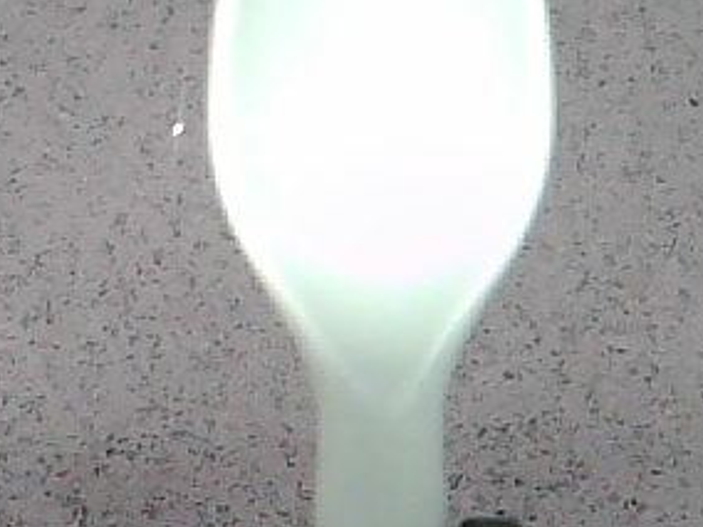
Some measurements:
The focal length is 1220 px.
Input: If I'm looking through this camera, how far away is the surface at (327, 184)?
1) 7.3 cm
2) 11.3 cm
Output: 2
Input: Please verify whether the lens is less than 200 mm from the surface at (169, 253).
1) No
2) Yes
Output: 1
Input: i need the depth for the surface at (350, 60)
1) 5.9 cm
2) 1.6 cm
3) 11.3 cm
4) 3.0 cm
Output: 3
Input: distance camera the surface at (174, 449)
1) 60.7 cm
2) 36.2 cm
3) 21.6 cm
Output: 2
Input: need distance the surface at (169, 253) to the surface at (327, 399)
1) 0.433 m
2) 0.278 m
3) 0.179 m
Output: 2
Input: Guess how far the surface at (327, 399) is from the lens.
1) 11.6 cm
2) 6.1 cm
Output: 1
